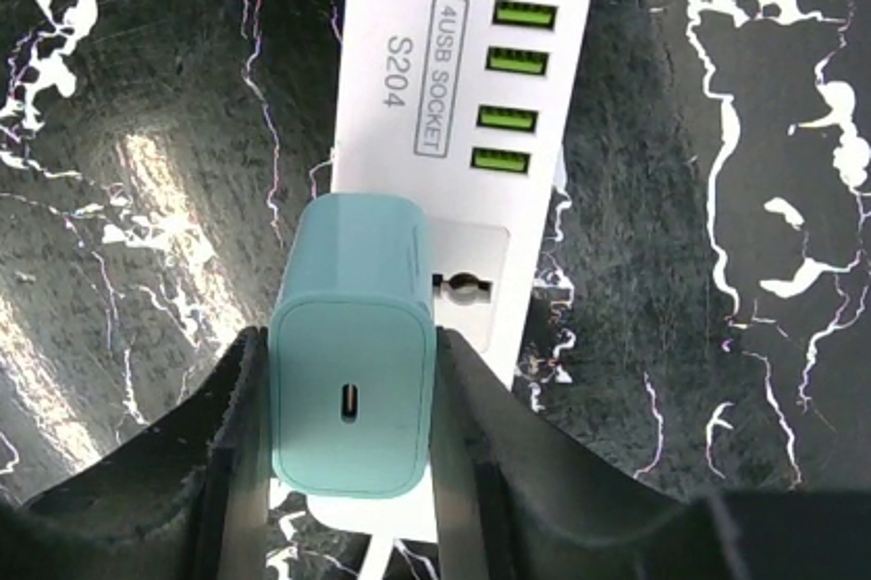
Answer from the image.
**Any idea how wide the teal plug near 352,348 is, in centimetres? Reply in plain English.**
To fit around the teal plug near 352,348, the fingers should spread 2.7 centimetres.

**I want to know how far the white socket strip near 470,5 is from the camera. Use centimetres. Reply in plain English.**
The distance from the camera to the white socket strip near 470,5 comes out to 16.2 centimetres.

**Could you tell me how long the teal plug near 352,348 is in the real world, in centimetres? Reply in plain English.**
In the real world, the longest dimension of the teal plug near 352,348 is about 5.8 centimetres.

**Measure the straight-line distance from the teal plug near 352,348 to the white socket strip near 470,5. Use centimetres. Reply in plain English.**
distance from the teal plug near 352,348 to the white socket strip near 470,5 is roughly 7.5 centimetres

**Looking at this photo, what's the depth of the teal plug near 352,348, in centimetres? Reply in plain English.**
The camera sees the teal plug near 352,348 at a depth of 13.3 centimetres.

